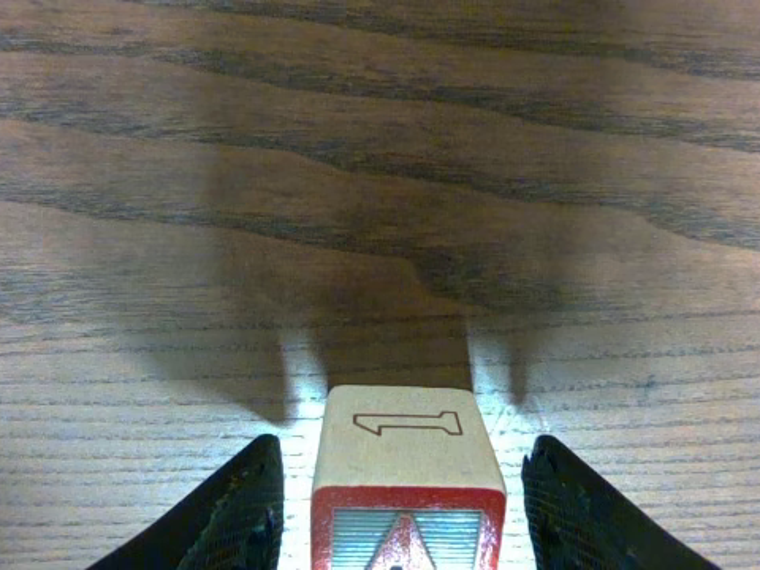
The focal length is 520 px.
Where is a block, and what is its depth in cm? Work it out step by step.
Location: (409, 491)
Opposite edges: (315, 477), (501, 477)
Span in the image = 501 - 315 = 186 px
Actual span ≈ 2.8 cm
Distance = focal length * actual span / span in the image = 520 * 2.8 / 186 = 7.8 cm
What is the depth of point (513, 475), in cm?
11.2
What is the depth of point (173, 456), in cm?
10.6
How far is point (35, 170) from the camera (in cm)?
8.7
